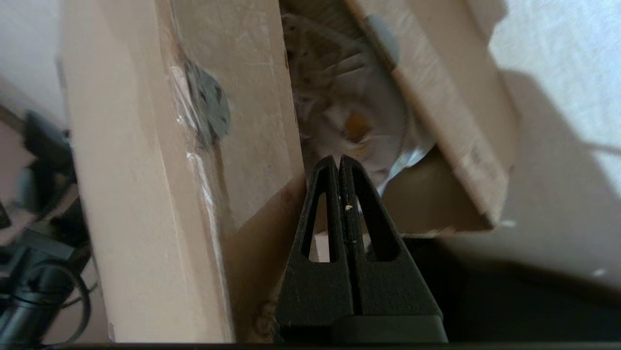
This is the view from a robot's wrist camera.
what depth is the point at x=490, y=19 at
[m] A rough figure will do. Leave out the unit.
0.24

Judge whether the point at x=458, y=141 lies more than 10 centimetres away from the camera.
Yes

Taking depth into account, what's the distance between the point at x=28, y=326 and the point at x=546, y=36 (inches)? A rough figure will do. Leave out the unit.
23

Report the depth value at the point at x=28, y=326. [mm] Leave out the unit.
347

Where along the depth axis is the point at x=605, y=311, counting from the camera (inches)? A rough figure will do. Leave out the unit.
13

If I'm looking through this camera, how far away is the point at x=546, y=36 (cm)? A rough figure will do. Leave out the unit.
23

